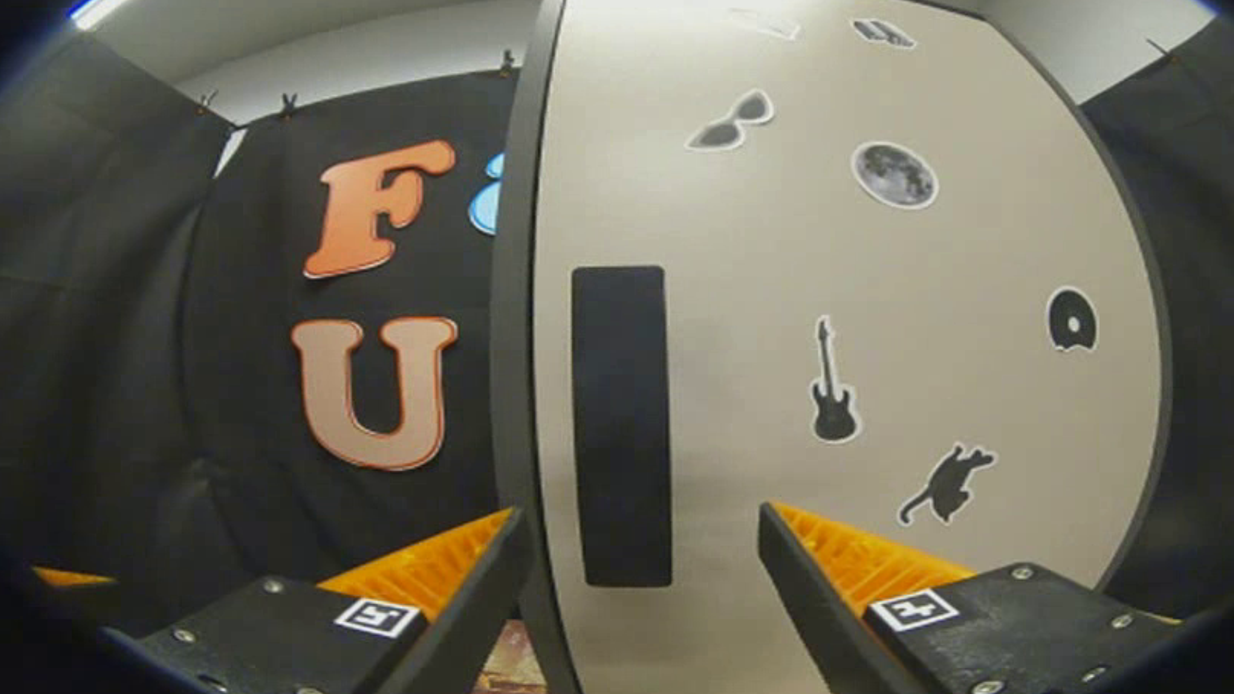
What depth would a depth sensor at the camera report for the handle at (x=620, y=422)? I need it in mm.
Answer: 166mm
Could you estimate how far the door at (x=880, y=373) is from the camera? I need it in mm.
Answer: 184mm
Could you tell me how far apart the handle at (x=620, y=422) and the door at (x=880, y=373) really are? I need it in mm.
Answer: 110mm
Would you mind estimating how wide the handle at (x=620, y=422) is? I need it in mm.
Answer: 33mm
